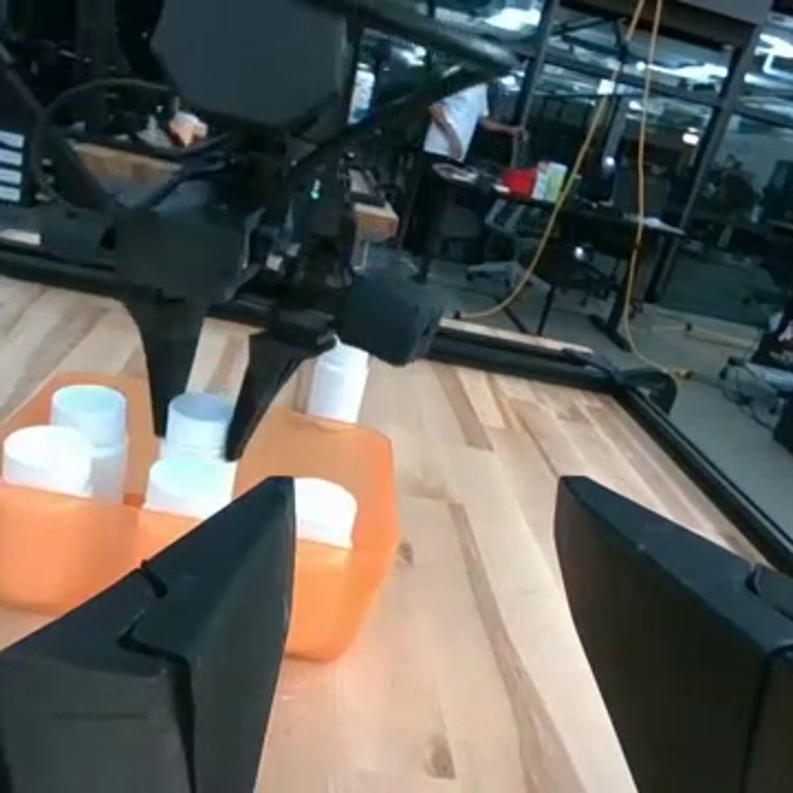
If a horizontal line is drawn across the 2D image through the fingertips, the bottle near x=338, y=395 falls above it.
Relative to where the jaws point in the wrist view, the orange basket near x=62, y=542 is 10.4 cm down.
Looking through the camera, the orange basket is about 29.4 cm away.
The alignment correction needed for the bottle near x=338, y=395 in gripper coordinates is 3.8 cm left and 13.8 cm down.
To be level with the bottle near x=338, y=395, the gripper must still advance 42.0 cm.
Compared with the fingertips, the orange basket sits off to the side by 13.8 cm left.
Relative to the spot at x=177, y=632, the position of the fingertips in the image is higher.
